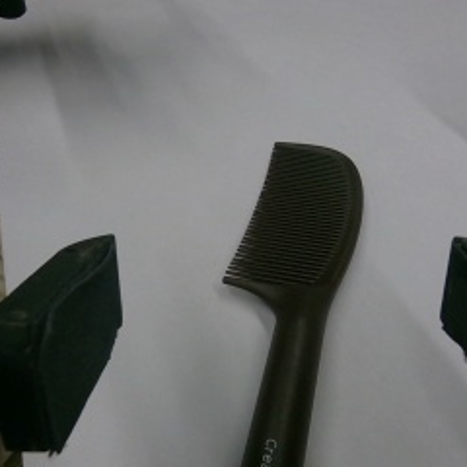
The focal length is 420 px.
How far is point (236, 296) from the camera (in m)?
0.183
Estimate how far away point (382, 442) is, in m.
0.145
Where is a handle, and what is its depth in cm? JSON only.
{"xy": [277, 440], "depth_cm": 12.9}
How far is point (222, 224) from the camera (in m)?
0.210
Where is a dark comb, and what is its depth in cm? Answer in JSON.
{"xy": [288, 267], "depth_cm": 18.2}
